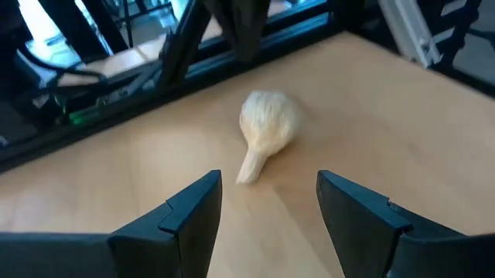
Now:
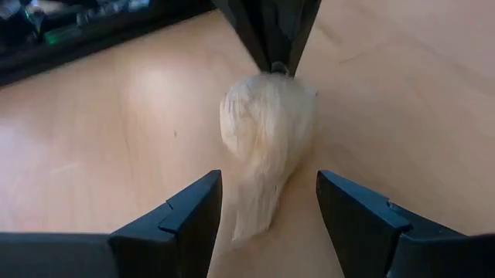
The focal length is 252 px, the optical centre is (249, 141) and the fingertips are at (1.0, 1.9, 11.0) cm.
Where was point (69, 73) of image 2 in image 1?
[89, 146]
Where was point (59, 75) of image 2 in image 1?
[80, 148]
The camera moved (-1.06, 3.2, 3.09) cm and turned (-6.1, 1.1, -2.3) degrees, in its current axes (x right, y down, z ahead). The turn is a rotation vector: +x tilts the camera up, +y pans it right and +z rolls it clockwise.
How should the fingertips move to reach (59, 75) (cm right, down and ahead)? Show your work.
In image 1: (80, 148)
Lens distortion: small
Corrected for the turn = (80, 148) rotated by (6.1, -1.1, 2.3) degrees = (73, 114)
Parallax in y = 114 - 75 = 39 px
Pixels from centre = 114 - 141 = -27 px
Depth = (focal length × move down - pixels from centre × move ahead) / parallax = (252 × 3.2 - (-27) × 3.09) / 39 = (806.4 - (-83.43)) / 39 = 889.83 / 39 = 22.8 cm
Right of the camera ≈ -17.4 cm
Down from the camera ≈ -6.1 cm
Offset = (right, down, depth) - fingertips = (-17.4, -6.1, 22.8) - (1.0, 1.9, 11.0) = (-18.4, -8.0, 11.8) cm
Is that point where the fingertips would close? no
